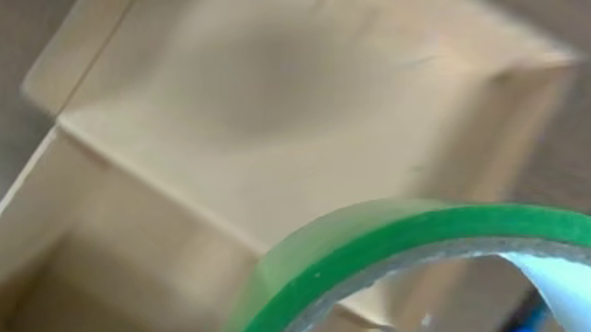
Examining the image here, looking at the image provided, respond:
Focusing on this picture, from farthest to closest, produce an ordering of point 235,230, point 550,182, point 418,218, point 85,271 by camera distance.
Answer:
point 550,182 > point 85,271 > point 235,230 > point 418,218

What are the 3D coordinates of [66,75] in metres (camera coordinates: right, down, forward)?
(-0.112, -0.045, 0.251)

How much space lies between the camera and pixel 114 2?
0.26 meters

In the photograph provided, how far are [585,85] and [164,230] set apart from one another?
30.0 cm

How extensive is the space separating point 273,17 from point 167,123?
7.6cm

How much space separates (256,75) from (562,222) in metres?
0.21

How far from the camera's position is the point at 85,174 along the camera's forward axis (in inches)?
12.99

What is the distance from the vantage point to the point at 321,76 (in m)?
0.27

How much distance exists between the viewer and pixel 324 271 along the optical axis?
7.2 centimetres

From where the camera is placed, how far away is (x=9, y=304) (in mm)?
323

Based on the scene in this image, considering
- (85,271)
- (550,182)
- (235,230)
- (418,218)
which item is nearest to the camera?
(418,218)

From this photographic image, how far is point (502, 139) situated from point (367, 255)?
20.5cm

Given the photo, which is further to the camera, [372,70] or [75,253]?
[75,253]

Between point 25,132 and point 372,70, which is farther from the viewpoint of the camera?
point 25,132

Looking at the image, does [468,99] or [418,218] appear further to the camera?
[468,99]

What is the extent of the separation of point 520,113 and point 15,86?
321 mm

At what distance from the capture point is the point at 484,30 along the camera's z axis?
24.9 centimetres

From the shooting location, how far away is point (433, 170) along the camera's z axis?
0.879ft

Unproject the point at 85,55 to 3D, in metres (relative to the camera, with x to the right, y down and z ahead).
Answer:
(-0.104, -0.055, 0.256)

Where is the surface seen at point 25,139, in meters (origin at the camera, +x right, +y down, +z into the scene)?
(-0.191, -0.019, 0.358)

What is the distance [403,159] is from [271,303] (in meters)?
0.20

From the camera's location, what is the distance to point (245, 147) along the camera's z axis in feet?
0.87

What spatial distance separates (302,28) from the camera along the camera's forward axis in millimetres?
277
